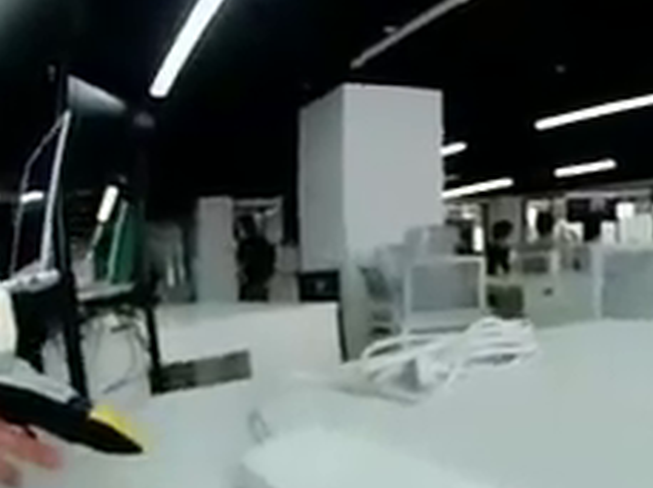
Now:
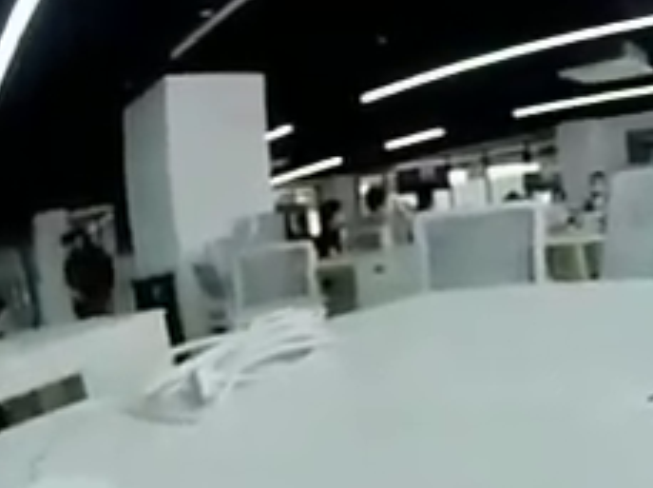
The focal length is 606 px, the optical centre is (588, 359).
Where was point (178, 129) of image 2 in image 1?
[353, 135]
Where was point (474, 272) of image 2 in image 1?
[644, 305]
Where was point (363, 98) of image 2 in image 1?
[537, 124]
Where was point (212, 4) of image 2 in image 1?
[395, 21]
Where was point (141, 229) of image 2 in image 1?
[309, 225]
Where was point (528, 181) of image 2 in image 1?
out of view
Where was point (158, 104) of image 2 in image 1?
[335, 108]
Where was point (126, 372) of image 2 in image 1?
[297, 357]
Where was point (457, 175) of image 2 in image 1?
[625, 208]
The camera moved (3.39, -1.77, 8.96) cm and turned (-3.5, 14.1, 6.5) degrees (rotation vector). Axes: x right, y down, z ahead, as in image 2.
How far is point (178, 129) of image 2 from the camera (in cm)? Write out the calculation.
Same point in image 1: (353, 135)
Lens distortion: too large to triangulate
Depth ~ 368.9 cm
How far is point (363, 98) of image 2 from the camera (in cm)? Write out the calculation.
Same point in image 1: (537, 124)
Lens distortion: too large to triangulate
Depth ~ 492.7 cm
